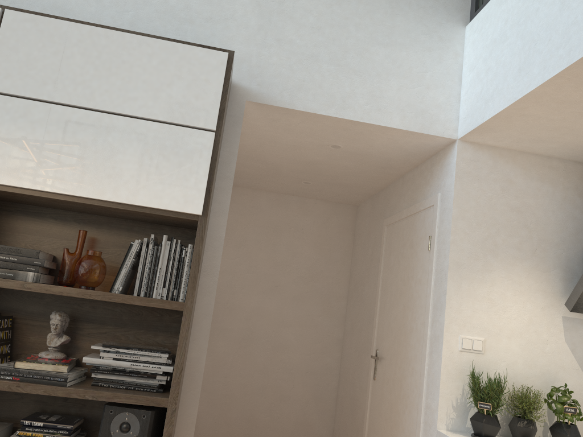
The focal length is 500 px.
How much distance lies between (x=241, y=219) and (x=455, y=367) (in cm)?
249

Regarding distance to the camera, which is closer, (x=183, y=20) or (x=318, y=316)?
(x=183, y=20)

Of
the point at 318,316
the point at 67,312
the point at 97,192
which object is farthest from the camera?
the point at 318,316

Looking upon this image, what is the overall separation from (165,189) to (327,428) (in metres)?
3.08

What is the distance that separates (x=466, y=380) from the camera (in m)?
2.62

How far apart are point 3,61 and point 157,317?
4.32 ft

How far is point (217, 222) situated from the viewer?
2.55 m

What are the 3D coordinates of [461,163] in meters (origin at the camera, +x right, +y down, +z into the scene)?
(0.95, -0.31, 2.82)

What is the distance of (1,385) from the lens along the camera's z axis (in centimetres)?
199

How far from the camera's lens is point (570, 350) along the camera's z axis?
2.73 meters

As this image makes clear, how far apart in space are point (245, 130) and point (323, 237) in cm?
181

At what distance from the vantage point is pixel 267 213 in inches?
183

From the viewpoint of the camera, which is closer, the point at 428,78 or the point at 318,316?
the point at 428,78

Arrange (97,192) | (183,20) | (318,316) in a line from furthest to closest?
(318,316)
(183,20)
(97,192)

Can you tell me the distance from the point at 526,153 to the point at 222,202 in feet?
5.74

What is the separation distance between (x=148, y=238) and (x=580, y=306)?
89.1 inches

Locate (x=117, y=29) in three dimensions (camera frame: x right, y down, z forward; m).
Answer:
(-0.79, -0.86, 2.30)

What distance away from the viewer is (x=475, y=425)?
2.48 meters

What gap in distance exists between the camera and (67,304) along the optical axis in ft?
7.76

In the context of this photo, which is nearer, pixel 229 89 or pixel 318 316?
pixel 229 89

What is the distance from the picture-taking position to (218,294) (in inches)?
175

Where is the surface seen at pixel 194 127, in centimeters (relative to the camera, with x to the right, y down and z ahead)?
(-44, -41, 227)

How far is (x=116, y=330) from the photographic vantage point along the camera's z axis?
238 centimetres
